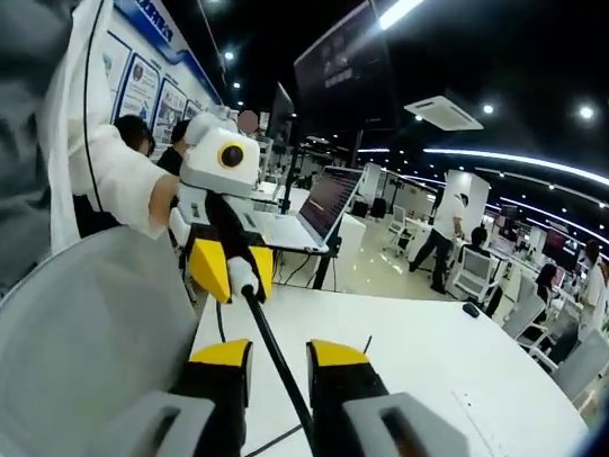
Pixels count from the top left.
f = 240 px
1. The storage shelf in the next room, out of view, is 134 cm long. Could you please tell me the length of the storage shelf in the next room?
134 cm
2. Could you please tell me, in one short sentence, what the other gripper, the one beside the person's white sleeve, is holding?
It is holding a pale grey-white fitting with a thin black cable running from it.
3. Which is nearer to the camera, would you say: the point at x=429, y=109 or the gland at x=241, y=274?
gland at x=241, y=274
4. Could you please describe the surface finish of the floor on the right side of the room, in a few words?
Smooth, shiny and reflective
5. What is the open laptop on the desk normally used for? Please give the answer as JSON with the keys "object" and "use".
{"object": "laptop", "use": "computing tasks such as typing, programming and viewing information"}
6. Compute the depth of the point at x=209, y=400 in camera coordinates. (Unit: centimeters) Leave out the unit.
5.8
